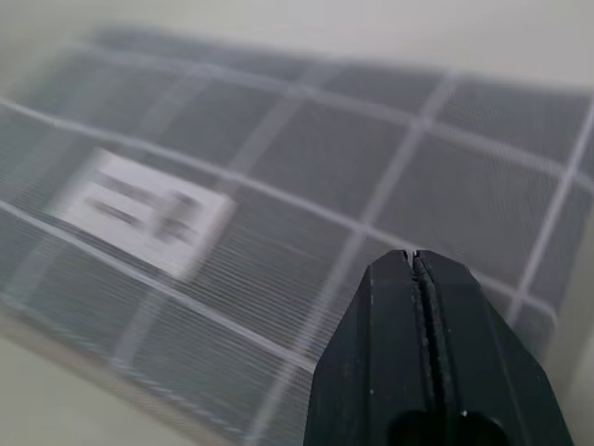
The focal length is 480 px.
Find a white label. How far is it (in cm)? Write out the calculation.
Position in the image: (153, 215)
Opposite edges: (122, 249), (161, 171)
Size in the image = sqrt((161 - 122)**2 + (249 - 171)**2) = 87 px
True size ~ 2.5 cm
Distance from the camera = focal length * true size / size in the image = 480 * 2.5 / 87 = 13.8 cm
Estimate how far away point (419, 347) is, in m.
0.07
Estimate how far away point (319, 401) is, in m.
0.06
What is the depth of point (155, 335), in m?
0.12
